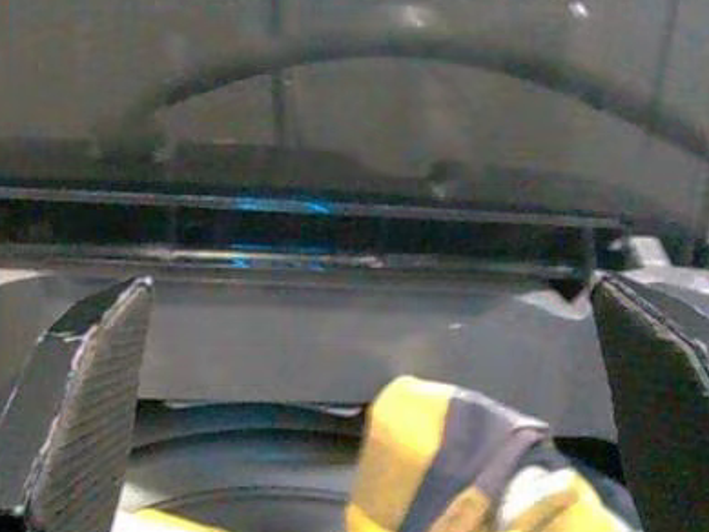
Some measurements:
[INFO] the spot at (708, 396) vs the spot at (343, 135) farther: spot at (343, 135)
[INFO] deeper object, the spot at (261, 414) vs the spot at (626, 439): spot at (261, 414)
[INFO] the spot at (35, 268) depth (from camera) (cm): 31.8
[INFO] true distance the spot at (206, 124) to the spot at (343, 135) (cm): 6.6
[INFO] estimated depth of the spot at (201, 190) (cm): 34.6
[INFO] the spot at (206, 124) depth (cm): 34.1
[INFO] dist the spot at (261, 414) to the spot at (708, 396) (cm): 37.4
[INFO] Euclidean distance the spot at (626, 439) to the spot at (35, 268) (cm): 27.9
